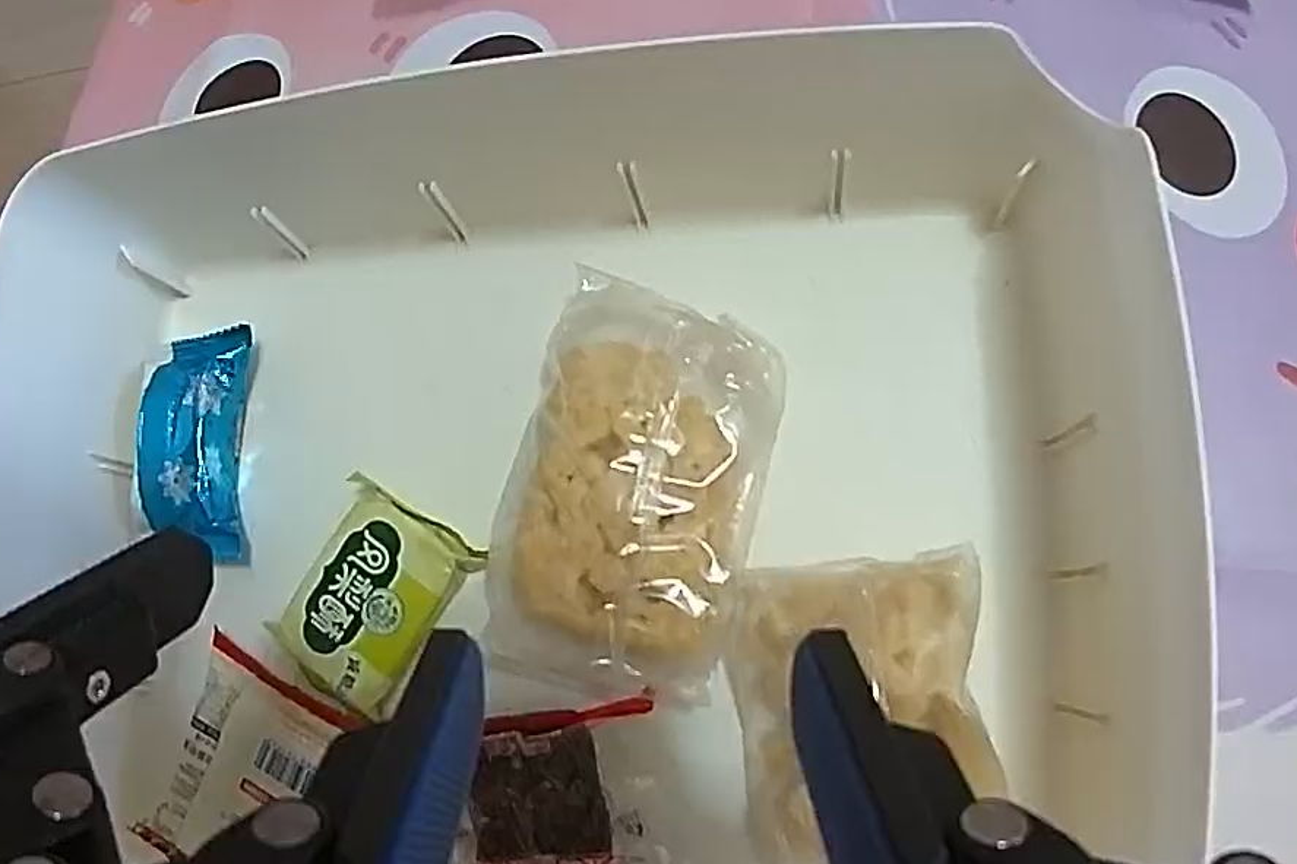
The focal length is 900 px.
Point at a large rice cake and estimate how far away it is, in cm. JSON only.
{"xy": [639, 489], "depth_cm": 22.7}
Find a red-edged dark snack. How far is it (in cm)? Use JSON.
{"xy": [551, 825], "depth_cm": 22.7}
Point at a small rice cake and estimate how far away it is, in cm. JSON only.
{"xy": [923, 638], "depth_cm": 21.0}
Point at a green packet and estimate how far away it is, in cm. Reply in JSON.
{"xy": [377, 591], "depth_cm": 25.0}
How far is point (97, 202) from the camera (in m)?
0.245
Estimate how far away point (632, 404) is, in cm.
23.4
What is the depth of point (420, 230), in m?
0.279
